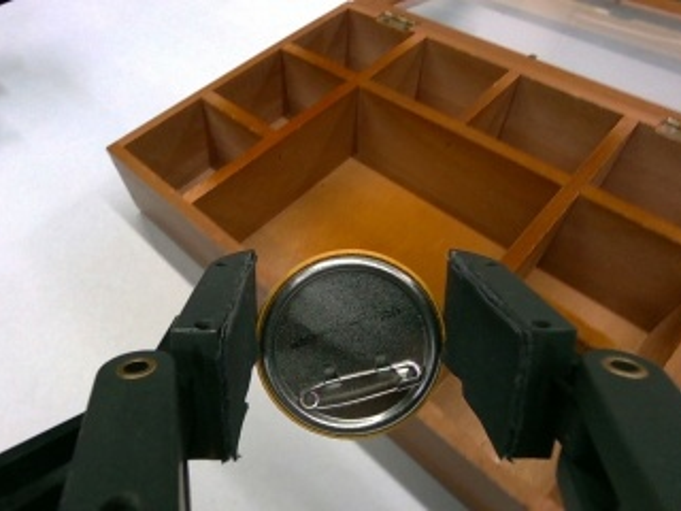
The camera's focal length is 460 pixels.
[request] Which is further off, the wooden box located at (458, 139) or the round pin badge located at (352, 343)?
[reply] The wooden box.
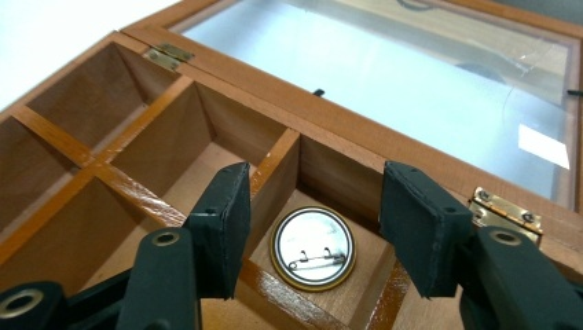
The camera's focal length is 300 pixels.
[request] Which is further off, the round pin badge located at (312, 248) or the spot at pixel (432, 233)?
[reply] The round pin badge located at (312, 248).
